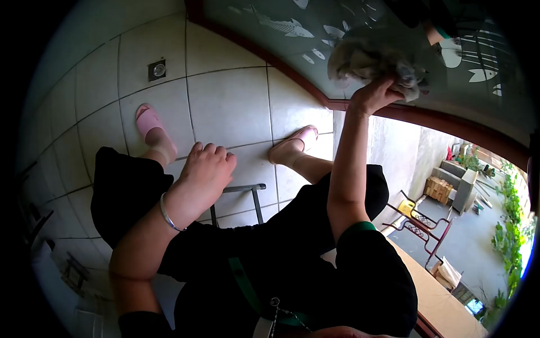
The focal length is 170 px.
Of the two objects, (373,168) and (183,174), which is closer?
(183,174)

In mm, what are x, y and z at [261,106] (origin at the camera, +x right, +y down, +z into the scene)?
(-66, -263, 645)

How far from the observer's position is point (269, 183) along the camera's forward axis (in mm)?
788

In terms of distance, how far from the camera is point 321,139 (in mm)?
766

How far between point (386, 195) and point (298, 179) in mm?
460

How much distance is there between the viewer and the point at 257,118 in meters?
0.661

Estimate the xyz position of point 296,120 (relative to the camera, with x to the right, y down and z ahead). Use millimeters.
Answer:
(79, -228, 729)

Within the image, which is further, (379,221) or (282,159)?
(379,221)

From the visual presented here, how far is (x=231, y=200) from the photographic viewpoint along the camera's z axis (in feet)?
2.399

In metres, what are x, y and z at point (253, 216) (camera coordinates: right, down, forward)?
(-0.120, 0.210, 0.813)

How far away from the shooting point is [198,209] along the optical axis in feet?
0.671

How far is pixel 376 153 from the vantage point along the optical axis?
1.005m

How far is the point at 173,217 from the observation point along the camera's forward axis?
0.185 m

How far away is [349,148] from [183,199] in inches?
12.36

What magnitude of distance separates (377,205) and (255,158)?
0.509 metres

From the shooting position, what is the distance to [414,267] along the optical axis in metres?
0.633

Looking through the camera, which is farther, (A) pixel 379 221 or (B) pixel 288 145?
(A) pixel 379 221

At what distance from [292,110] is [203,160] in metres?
0.553

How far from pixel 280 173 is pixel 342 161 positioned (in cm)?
46.2

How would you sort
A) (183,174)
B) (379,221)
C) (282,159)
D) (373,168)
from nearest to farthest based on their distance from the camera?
(183,174) < (373,168) < (282,159) < (379,221)

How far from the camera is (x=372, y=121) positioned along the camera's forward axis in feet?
2.907

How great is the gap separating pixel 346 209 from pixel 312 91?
565 mm

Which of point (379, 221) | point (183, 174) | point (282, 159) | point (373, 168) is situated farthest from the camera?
point (379, 221)
